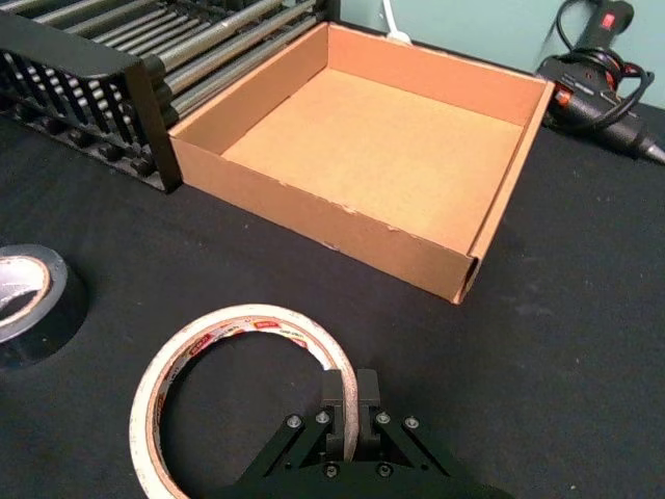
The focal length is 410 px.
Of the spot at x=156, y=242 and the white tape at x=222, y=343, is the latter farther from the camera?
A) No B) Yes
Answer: A
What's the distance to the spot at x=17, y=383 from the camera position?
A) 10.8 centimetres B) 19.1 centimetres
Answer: B
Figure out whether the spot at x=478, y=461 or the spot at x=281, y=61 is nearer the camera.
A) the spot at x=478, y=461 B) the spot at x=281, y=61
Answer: A
